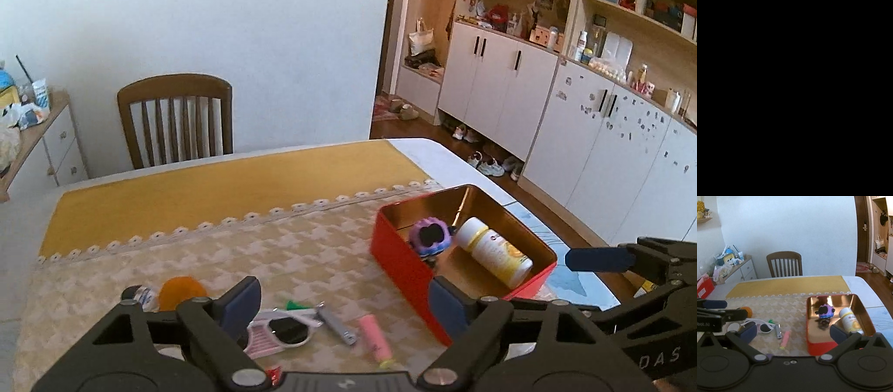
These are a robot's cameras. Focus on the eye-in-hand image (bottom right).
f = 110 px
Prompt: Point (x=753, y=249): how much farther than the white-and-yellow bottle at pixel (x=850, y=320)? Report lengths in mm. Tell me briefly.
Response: 941 mm.

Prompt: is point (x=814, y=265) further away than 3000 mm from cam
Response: No

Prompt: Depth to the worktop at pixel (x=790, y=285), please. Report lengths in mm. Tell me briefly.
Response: Close to 582 mm.

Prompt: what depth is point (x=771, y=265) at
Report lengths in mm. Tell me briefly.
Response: 1289 mm, roughly.

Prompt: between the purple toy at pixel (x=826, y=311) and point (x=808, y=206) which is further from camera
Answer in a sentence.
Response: My answer is point (x=808, y=206).

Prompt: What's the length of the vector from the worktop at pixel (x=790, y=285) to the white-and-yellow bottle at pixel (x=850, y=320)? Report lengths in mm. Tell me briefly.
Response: roughly 372 mm

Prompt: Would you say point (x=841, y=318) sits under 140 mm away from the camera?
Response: No

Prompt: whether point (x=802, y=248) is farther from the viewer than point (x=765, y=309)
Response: Yes

